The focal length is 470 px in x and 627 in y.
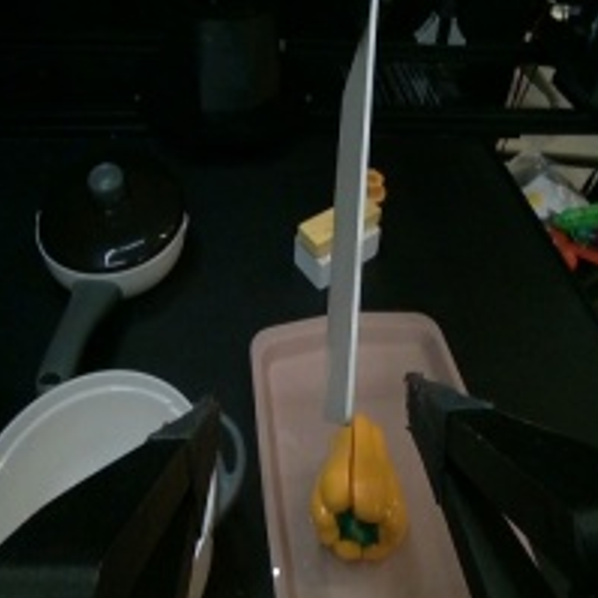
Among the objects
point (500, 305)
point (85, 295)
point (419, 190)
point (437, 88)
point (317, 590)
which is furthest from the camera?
point (437, 88)

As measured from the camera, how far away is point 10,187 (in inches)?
19.34

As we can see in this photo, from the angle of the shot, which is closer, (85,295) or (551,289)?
(85,295)

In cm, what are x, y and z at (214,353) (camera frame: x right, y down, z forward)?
(-6.7, 3.3, 37.6)

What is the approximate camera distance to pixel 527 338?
0.411 meters

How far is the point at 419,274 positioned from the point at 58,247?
318 mm

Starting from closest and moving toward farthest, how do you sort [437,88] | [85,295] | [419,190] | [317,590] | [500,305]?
[317,590]
[85,295]
[500,305]
[419,190]
[437,88]

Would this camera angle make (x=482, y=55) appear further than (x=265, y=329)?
Yes

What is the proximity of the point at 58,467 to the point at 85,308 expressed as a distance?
10.4cm

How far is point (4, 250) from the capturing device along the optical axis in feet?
1.423

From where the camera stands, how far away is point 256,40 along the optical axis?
1.784 feet

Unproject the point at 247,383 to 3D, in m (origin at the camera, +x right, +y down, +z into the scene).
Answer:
(-0.039, 0.049, 0.360)

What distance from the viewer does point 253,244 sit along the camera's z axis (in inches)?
18.25

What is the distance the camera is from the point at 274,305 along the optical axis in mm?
415

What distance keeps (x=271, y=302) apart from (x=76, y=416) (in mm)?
187

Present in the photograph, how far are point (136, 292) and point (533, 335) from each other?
34.5 cm

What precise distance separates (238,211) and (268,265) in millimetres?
73

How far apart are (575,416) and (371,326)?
169 millimetres

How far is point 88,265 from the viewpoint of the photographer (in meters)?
0.375

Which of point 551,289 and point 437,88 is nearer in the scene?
point 551,289

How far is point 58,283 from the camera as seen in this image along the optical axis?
1.355ft

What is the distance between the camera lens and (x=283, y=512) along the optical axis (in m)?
0.290

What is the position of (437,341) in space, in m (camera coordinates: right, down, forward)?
(0.112, 0.026, 0.381)
